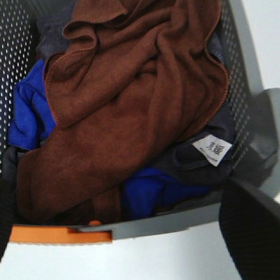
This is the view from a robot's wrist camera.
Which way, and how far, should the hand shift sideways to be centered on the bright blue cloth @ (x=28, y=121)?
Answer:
96 mm left
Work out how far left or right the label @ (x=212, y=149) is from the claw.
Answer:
99 mm right
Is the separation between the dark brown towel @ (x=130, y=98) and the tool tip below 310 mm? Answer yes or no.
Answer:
yes
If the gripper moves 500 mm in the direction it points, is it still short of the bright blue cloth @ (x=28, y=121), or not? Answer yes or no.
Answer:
no
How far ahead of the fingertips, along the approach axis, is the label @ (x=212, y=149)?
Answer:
about 185 mm
